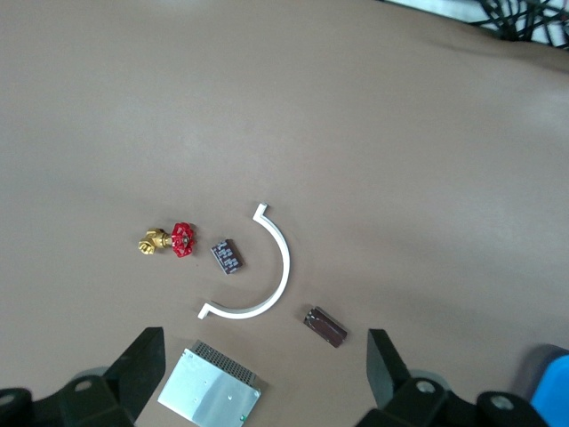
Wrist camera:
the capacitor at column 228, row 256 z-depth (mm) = 504
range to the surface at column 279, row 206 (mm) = 519
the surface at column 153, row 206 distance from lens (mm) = 534
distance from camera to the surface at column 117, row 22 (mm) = 516
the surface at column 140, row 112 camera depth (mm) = 524
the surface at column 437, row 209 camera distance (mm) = 502
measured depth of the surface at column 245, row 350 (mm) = 541
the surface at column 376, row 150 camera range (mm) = 501
